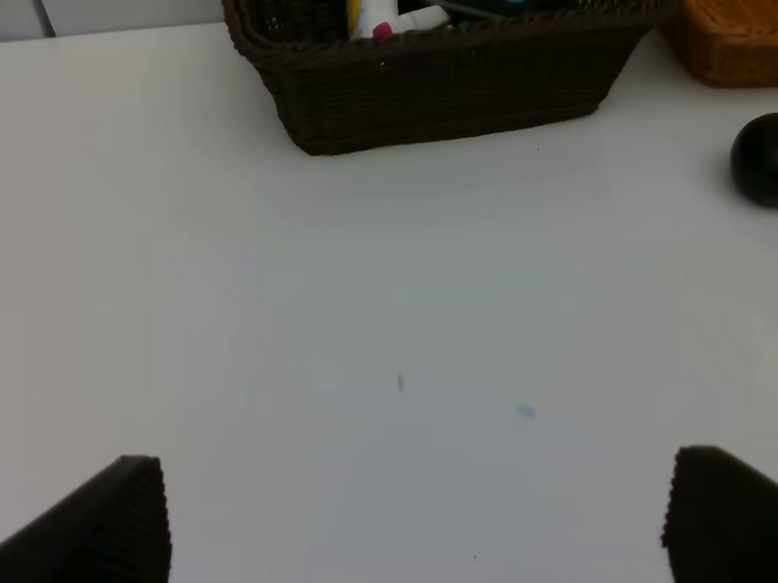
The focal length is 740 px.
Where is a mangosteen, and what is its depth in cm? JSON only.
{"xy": [760, 159], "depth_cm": 49.5}
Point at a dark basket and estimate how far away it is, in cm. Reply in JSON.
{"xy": [438, 79], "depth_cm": 49.7}
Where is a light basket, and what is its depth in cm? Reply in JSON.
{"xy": [729, 50], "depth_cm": 55.8}
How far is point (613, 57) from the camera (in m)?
0.52
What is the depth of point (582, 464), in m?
0.40
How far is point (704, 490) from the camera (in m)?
0.11
